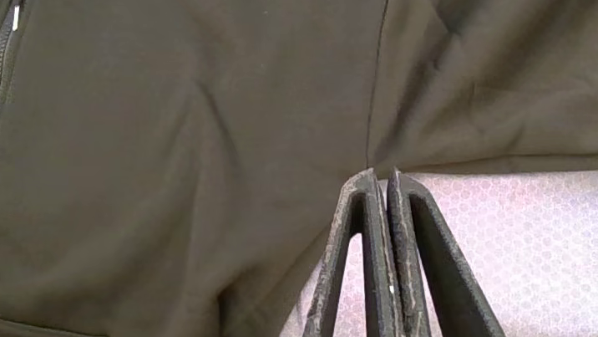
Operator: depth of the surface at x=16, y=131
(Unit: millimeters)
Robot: 386 mm.
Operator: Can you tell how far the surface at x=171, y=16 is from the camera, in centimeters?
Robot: 38.4 cm.
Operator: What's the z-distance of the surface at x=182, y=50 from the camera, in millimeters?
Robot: 374 mm.
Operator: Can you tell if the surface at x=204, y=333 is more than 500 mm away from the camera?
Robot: No.
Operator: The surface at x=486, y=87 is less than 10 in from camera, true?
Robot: No.
